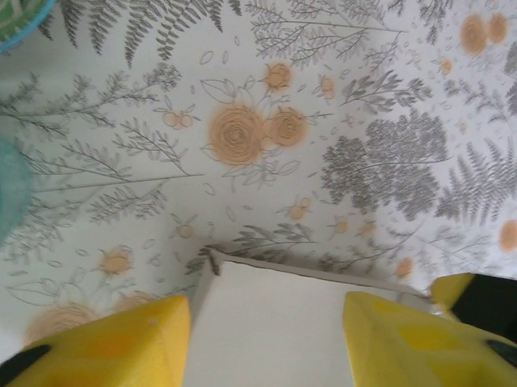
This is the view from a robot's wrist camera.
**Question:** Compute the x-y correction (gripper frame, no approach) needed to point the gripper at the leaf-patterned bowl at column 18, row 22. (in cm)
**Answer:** 10.8 cm left; 8.0 cm up.

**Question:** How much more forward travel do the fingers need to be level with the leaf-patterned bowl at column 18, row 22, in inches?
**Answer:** 3.4 in.

